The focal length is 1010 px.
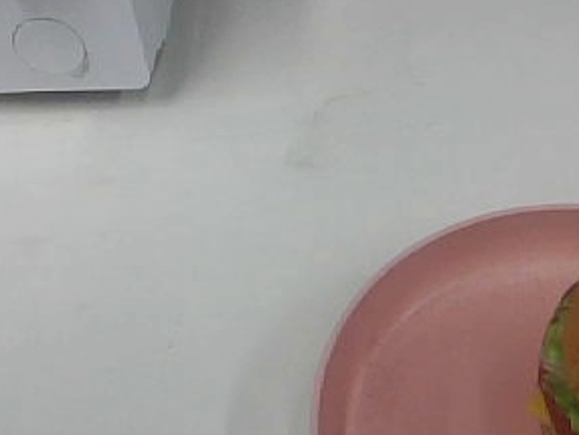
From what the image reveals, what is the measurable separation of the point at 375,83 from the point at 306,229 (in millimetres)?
109

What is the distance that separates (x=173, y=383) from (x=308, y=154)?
14.6 centimetres

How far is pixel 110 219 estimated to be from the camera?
19.25 inches

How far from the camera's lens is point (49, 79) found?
1.735ft

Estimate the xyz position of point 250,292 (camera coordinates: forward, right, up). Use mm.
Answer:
(450, -18, -34)

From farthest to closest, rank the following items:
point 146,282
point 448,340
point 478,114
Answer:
point 478,114, point 146,282, point 448,340

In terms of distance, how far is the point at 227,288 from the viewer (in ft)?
1.49

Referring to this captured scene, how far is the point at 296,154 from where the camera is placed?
0.51 m

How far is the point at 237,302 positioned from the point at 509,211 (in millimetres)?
124

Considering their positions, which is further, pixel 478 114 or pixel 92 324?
pixel 478 114

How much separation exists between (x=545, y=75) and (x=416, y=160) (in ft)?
0.30

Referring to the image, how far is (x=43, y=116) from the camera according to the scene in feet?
1.79

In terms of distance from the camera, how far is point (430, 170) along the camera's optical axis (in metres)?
0.49

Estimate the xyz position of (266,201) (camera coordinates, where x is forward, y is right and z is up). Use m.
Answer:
(0.488, -0.011, 0.008)

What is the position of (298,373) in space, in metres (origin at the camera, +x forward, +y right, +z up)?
(0.417, 0.004, -0.065)

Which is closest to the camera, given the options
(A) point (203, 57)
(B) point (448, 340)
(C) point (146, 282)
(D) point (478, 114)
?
(B) point (448, 340)

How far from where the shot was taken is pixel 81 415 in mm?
412

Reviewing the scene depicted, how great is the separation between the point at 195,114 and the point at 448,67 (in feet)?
0.45

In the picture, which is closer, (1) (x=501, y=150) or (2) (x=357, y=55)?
(1) (x=501, y=150)

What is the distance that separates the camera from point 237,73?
558 millimetres

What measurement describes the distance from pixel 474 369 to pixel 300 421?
0.07m

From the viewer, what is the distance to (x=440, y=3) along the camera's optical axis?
0.59 metres

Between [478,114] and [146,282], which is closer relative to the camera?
[146,282]
